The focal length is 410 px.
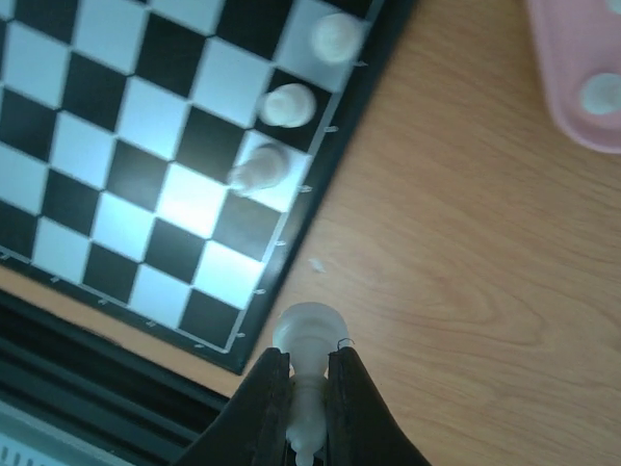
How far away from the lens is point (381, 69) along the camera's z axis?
0.179m

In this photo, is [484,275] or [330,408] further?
[484,275]

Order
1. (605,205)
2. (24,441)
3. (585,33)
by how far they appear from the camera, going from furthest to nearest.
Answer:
1. (24,441)
2. (605,205)
3. (585,33)

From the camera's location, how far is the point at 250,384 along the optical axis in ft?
0.239

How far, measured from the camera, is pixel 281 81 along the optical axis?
0.610 feet

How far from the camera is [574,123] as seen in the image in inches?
7.19

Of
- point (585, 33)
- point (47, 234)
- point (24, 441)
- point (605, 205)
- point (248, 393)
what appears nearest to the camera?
point (248, 393)

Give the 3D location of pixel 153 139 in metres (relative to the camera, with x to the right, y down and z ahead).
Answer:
(-0.079, -0.047, 0.203)

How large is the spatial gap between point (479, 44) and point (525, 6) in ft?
0.078

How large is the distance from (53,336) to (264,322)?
0.163 m

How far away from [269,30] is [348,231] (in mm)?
107

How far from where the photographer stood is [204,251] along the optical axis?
22.0 cm

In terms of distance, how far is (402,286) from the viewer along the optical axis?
230 mm

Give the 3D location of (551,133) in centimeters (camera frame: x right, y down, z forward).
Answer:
(11.5, -4.7, 19.3)

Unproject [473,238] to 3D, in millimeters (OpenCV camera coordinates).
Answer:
(86, 3, 216)

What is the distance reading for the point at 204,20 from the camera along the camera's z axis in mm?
181

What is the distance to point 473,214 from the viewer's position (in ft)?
0.694

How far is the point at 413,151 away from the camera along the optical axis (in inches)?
8.06

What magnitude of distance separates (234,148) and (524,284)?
0.169 metres

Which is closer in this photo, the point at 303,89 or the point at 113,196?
the point at 303,89

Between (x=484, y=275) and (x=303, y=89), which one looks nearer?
(x=303, y=89)

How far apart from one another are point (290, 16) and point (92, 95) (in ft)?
0.348

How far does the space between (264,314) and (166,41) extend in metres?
0.148
